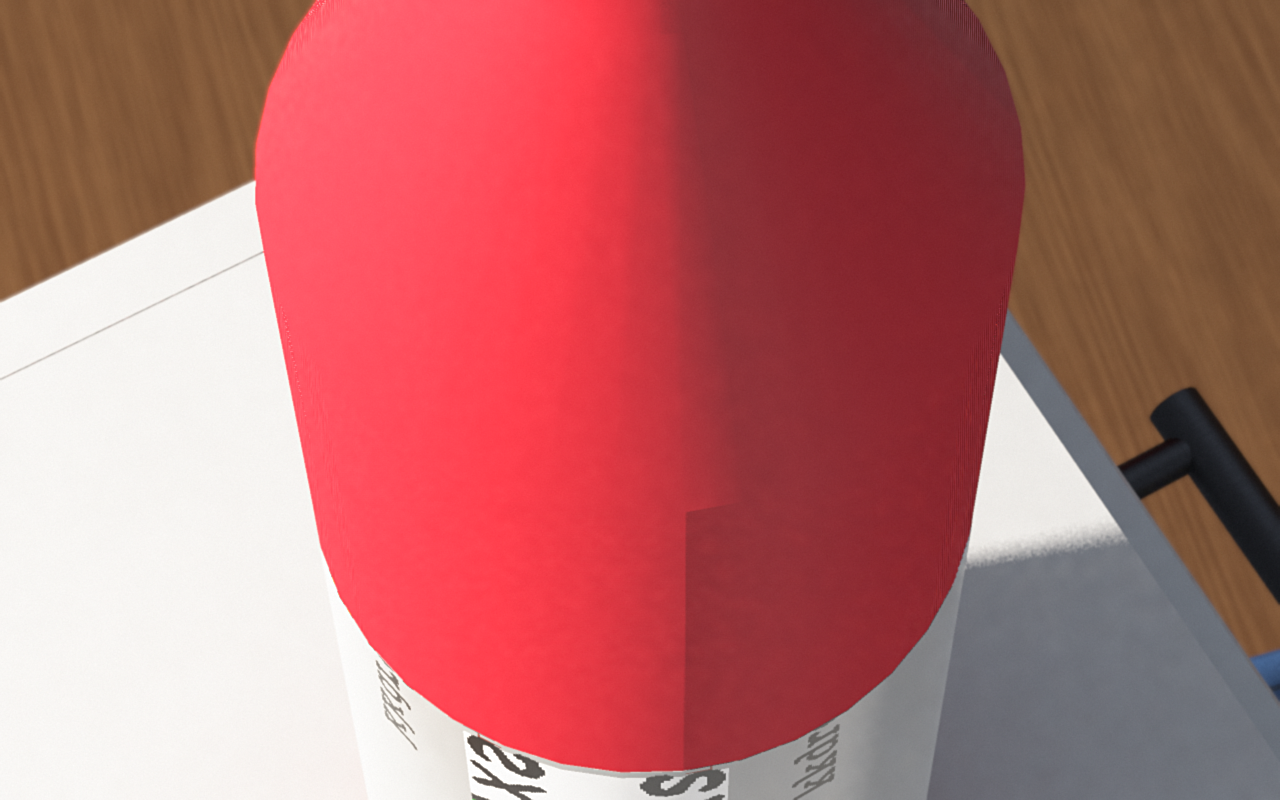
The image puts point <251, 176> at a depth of 215.3 centimetres.
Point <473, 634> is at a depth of 46.2 centimetres.
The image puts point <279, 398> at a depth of 68.7 centimetres.
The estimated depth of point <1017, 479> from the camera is 67.8 centimetres.
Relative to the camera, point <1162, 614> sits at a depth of 66.7 centimetres.
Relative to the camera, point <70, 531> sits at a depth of 67.5 centimetres.
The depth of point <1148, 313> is 211.0 centimetres.
